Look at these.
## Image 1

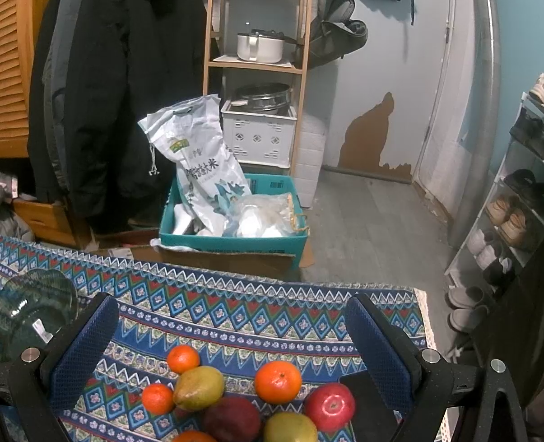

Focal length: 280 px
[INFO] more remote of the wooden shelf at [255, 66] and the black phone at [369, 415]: wooden shelf
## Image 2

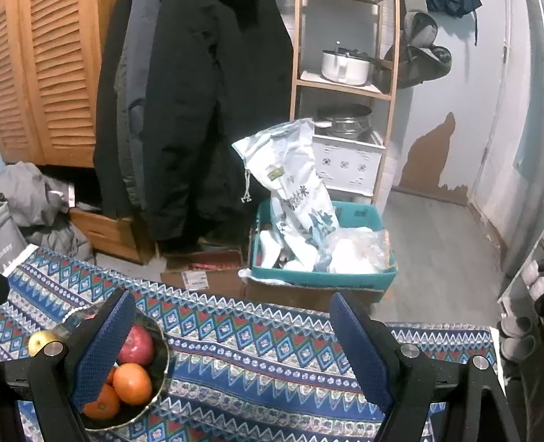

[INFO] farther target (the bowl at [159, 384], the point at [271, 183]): point at [271, 183]
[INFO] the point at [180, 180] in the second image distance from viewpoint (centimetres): 63.8
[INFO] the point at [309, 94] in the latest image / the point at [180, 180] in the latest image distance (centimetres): 60.4
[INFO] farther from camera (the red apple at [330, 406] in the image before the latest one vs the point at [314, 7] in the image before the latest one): point at [314, 7] in the image before the latest one
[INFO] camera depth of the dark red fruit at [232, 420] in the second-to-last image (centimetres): 26.3
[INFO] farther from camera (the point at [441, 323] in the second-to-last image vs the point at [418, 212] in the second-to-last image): point at [418, 212] in the second-to-last image
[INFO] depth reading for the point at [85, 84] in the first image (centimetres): 48.8
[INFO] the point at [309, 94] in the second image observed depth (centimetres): 95.0
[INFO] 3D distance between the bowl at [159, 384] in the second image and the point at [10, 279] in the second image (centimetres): 45.8
